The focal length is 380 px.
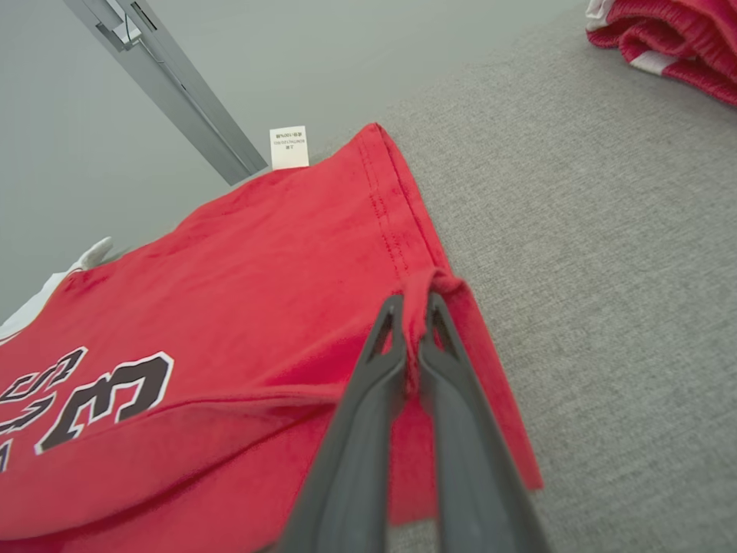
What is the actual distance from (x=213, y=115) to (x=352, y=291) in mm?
521

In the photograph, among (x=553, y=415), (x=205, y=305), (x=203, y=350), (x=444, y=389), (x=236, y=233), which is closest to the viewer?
(x=444, y=389)

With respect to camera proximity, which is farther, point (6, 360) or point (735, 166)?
point (6, 360)

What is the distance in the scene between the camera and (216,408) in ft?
0.454

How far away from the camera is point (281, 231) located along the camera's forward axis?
0.753ft

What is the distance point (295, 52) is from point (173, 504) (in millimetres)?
558

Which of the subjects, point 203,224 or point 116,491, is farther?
point 203,224

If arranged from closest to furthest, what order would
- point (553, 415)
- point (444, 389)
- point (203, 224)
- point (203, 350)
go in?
point (444, 389), point (553, 415), point (203, 350), point (203, 224)

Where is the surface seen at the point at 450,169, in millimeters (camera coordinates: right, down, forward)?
(46, -60, 210)

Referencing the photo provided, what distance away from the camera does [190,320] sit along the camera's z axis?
0.211 metres

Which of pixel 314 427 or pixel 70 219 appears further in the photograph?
pixel 70 219

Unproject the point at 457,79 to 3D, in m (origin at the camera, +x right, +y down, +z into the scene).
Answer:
(0.069, -0.155, 0.291)

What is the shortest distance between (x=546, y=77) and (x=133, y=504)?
30.5 cm

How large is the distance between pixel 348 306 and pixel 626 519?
120 mm

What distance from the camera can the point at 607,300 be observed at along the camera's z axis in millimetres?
129

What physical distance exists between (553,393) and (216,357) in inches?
5.82

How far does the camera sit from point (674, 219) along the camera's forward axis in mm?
136

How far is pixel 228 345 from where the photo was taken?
187 mm

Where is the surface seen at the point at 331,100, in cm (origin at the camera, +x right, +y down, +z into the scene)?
(-5.7, -27.0, 58.4)

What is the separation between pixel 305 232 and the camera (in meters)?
0.219

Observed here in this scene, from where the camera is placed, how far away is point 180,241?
278 mm

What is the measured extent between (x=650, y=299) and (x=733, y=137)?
0.093m

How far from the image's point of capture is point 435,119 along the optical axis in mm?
255
